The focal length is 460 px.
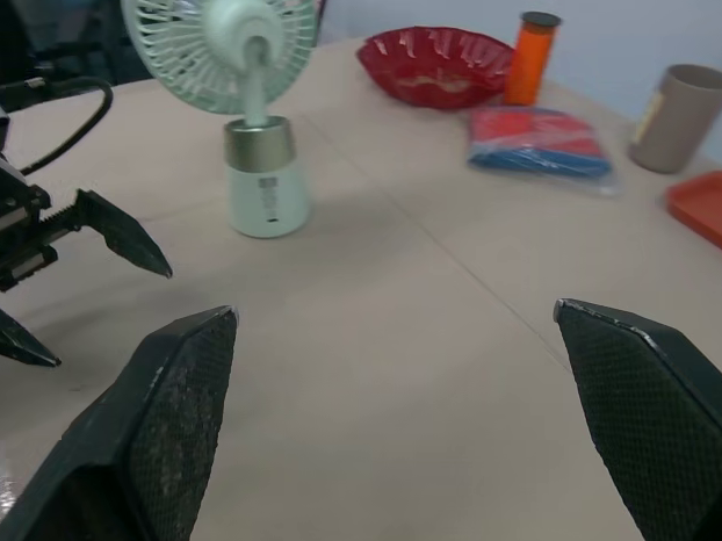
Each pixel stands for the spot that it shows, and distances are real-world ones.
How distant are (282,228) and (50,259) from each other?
185 millimetres

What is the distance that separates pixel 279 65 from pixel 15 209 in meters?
0.21

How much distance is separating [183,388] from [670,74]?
59.5 cm

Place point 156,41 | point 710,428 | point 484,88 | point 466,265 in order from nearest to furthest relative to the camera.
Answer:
point 710,428 < point 156,41 < point 466,265 < point 484,88

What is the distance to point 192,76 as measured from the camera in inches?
13.38

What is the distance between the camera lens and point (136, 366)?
67 millimetres

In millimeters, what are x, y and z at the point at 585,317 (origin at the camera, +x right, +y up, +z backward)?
(43, -9, -87)

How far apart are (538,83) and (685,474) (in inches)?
23.47

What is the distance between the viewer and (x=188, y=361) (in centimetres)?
7.2

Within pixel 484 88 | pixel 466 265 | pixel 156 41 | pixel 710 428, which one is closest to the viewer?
pixel 710 428

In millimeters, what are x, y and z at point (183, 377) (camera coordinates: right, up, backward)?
(-27, -17, -70)

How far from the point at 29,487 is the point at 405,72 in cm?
72.4

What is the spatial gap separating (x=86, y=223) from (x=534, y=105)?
1.784 ft

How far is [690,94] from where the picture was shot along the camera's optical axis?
45.0 cm

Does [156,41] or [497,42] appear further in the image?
[497,42]

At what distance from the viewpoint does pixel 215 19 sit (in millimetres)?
309

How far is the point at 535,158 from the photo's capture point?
1.592 ft

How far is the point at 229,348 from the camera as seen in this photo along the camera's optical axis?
0.09 m

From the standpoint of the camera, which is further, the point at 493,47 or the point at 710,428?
the point at 493,47

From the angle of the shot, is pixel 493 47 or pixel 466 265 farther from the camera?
pixel 493 47

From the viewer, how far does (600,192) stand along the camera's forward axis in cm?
48.0

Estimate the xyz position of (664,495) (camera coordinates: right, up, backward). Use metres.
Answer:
(0.044, -0.033, -0.065)

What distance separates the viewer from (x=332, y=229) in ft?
1.40
